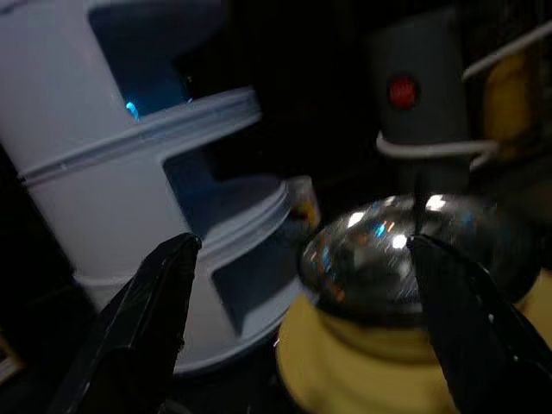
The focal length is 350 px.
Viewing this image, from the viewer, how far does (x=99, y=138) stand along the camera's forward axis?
258 millimetres

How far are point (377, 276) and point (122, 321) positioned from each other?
0.240 metres

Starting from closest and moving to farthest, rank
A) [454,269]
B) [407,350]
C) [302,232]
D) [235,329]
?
1. [454,269]
2. [407,350]
3. [235,329]
4. [302,232]

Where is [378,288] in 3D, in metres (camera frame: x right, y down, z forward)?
(0.075, 0.065, 0.267)

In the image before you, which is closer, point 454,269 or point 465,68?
point 454,269

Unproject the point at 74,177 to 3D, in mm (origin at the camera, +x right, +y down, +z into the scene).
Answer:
(-154, -19, 263)

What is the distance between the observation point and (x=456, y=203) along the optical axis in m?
0.296

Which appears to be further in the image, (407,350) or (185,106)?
(185,106)

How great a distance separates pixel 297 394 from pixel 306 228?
236mm

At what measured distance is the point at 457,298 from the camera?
8.1 centimetres

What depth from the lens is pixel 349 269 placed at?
0.291 m

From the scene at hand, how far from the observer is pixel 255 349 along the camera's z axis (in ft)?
1.069

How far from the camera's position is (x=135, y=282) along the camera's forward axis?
0.260ft

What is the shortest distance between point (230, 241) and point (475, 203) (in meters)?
0.204

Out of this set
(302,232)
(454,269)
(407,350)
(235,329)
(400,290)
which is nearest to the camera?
(454,269)

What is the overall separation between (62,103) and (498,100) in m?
0.575

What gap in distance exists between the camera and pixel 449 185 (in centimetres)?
48.7

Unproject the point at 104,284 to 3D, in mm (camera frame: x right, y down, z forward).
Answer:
(-145, 68, 290)

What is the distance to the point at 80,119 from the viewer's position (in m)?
0.253

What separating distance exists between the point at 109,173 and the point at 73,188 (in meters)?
0.030

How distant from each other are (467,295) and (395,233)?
9.43 inches

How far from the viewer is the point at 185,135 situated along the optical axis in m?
0.281

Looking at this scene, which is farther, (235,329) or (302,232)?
(302,232)
